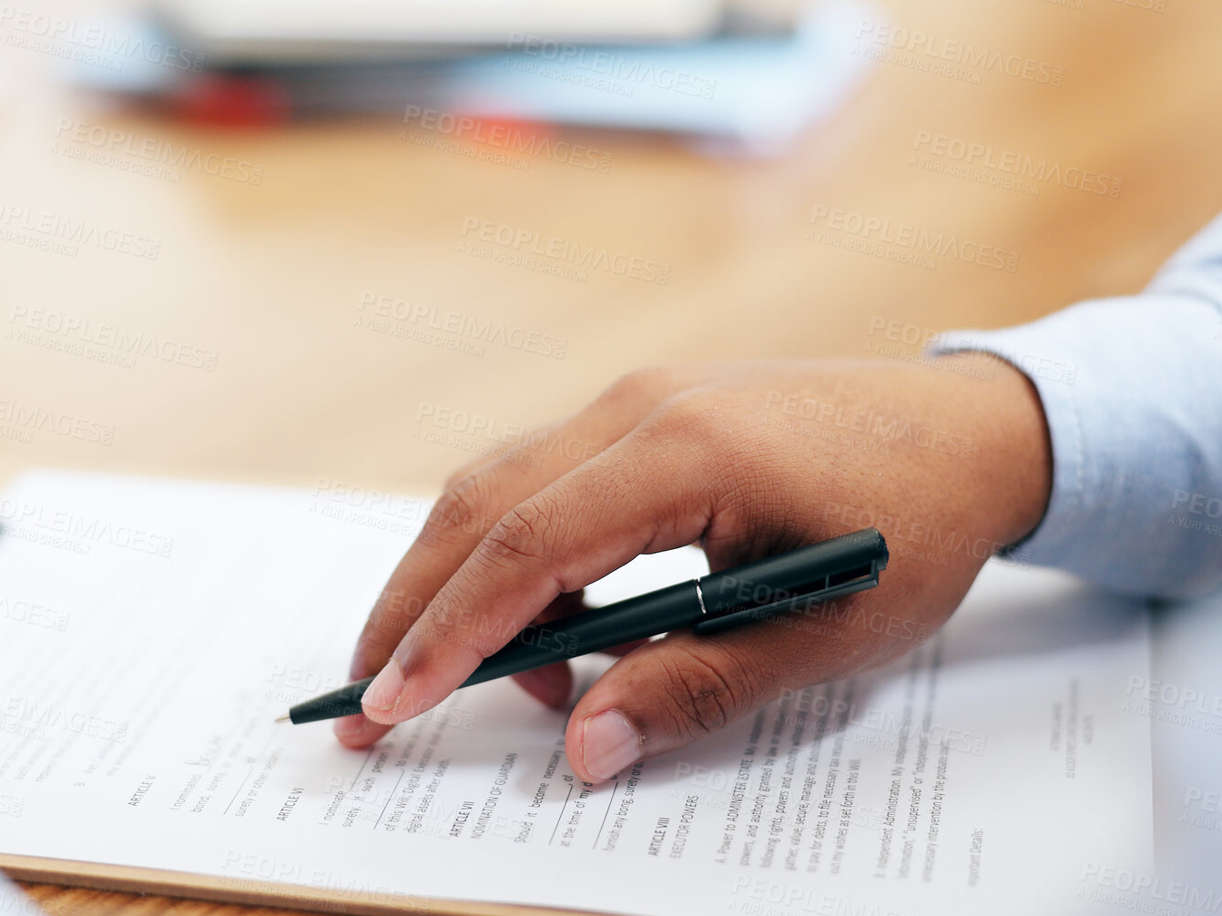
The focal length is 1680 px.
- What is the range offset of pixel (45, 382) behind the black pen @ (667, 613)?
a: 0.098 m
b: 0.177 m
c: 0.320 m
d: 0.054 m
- b: 0.177 m
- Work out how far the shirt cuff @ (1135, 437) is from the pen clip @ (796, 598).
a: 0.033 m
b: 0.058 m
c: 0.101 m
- c: 0.101 m
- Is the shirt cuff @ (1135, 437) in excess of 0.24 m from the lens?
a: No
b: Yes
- b: Yes
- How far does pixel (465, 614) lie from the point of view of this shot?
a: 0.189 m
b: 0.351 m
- b: 0.351 m
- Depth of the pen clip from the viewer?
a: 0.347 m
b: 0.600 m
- a: 0.347 m
